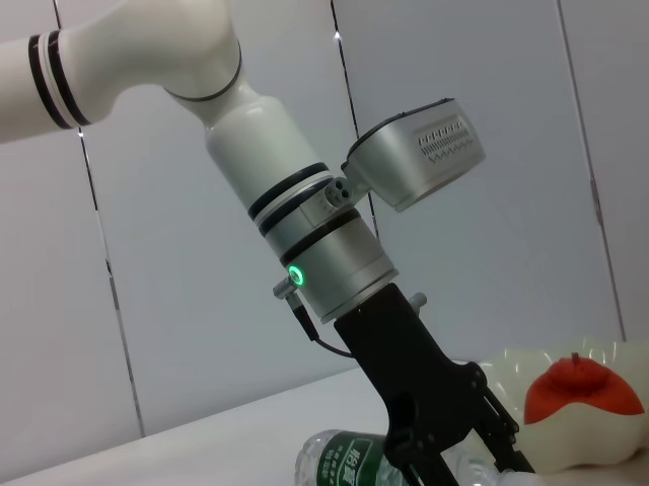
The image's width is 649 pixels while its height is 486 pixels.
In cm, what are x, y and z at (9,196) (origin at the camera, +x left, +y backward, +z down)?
(39.9, -76.9, -5.9)

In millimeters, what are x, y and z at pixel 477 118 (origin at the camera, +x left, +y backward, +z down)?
(-178, -755, -154)

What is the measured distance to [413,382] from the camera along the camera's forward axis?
35.5cm

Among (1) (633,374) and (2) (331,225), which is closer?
(2) (331,225)

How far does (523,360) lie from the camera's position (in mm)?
608

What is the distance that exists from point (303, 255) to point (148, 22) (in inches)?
6.40

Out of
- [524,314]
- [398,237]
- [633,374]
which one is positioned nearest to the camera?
[633,374]

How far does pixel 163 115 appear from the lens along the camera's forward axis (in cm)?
85.6

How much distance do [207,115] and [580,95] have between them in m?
0.408

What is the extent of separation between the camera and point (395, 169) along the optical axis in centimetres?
34.4

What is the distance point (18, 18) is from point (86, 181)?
221mm

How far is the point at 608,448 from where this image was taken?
0.429m

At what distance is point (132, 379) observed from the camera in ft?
2.678

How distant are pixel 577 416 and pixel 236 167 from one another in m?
0.282

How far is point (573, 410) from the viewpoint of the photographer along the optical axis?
0.416 metres

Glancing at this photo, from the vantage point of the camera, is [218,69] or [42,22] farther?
[42,22]

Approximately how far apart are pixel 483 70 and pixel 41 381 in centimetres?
65.9

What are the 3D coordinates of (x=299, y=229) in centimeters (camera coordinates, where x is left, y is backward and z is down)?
(1.9, -37.3, -0.9)

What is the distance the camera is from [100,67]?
0.376m

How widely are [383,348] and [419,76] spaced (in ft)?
1.842

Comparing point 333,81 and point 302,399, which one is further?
point 333,81

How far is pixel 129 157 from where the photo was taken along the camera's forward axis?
834 mm

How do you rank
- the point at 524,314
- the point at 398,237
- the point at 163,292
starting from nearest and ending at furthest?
1. the point at 524,314
2. the point at 163,292
3. the point at 398,237
